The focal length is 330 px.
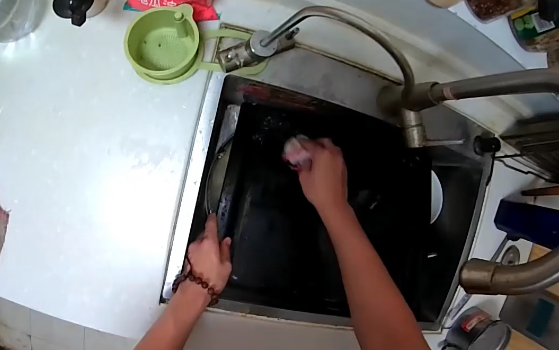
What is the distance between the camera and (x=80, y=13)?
276 mm

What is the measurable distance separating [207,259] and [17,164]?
35.0 centimetres

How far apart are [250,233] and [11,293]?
468mm

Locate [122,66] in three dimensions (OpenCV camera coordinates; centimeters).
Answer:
(-22.7, -16.8, 42.7)

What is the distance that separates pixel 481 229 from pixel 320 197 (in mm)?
400

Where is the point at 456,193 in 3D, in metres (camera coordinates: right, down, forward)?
(0.408, 0.032, 0.666)

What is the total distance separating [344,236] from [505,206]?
439 millimetres

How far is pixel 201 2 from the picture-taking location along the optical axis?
15.94 inches

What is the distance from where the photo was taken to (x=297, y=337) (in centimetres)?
52.1

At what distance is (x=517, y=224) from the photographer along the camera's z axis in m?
0.603

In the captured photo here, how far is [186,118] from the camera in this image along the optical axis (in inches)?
17.82

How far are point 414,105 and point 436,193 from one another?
0.306 meters

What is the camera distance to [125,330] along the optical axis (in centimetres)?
45.4

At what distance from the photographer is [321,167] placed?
52.5 cm

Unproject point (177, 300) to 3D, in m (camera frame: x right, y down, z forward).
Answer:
(-0.137, 0.173, 0.407)

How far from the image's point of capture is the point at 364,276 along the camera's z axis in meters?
0.417

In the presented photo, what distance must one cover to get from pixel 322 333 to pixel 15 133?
24.80 inches

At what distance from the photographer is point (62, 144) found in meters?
0.417
